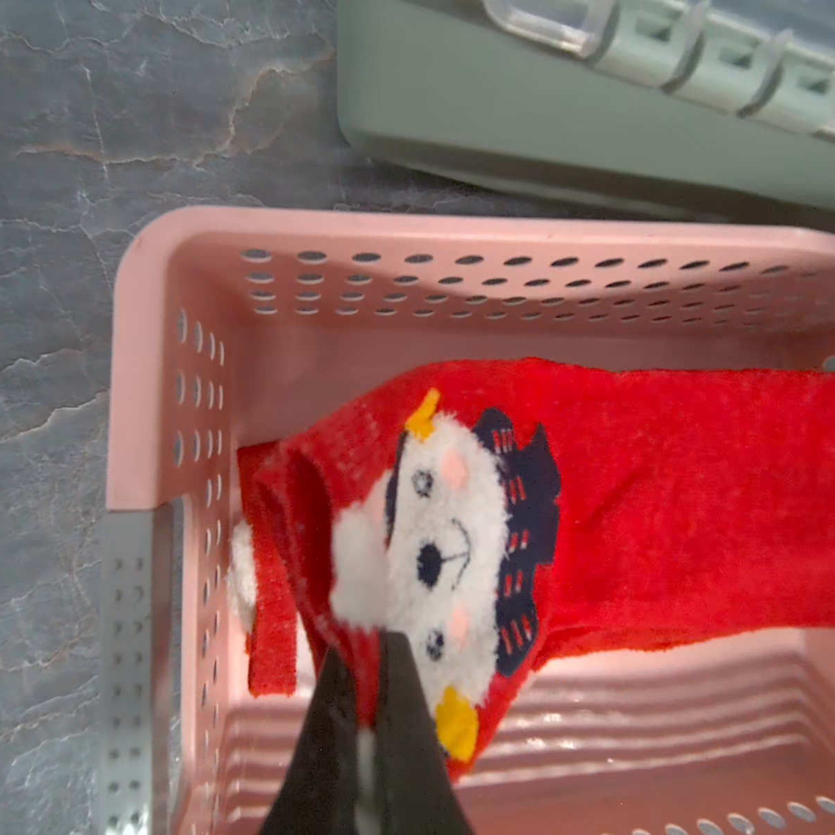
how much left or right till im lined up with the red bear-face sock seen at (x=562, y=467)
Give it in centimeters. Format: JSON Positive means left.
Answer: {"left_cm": -5.7}
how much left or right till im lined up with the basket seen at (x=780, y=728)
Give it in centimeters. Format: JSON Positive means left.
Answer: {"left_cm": -19.4}
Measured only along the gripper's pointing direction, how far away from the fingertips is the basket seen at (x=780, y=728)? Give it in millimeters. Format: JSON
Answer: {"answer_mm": 69}
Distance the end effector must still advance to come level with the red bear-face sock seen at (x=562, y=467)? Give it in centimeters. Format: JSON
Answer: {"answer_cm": 5.2}
